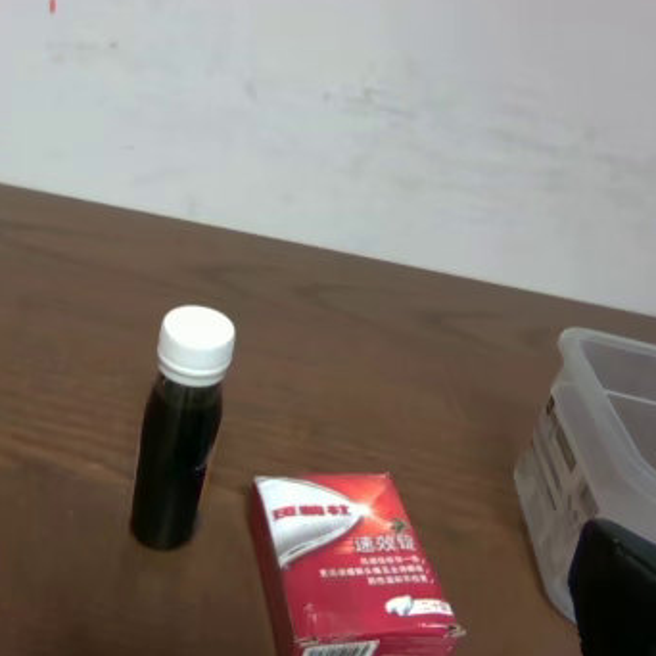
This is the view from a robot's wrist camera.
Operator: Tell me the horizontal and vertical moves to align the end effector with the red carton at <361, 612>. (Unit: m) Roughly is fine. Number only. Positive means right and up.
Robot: (+0.04, -0.13)
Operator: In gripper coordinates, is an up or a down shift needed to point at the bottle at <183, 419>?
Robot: down
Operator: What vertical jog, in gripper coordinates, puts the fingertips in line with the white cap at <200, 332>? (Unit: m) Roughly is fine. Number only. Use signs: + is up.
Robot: -0.03
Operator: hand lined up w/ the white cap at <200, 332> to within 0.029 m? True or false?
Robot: False
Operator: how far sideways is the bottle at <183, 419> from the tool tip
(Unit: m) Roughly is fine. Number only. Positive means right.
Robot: -0.03
